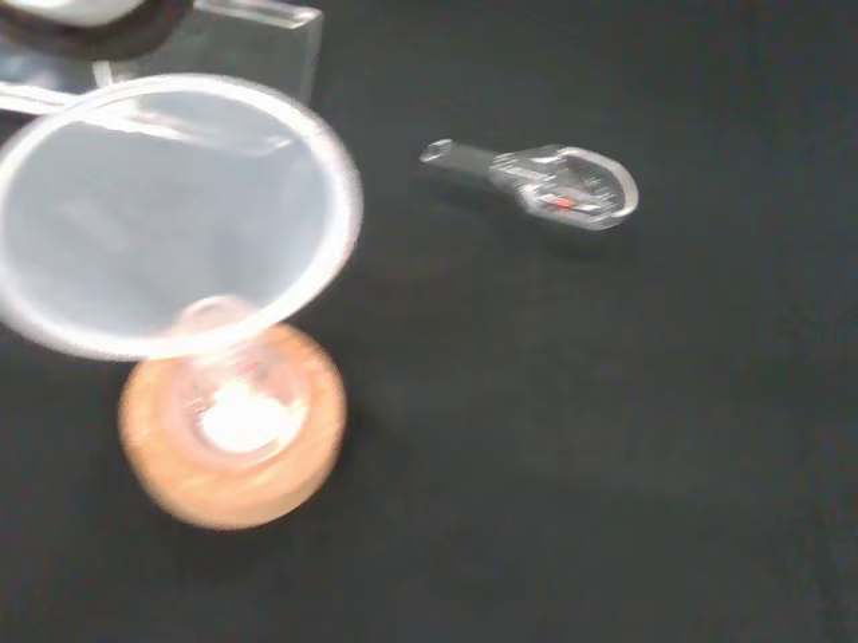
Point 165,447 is 0.032 m above the table.
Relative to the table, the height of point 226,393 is 0.053 m.
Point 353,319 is 0.000 m above the table.
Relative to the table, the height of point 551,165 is 0.021 m.
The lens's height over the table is 0.326 m.
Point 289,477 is 0.029 m above the table.
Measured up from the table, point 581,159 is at 0.022 m.
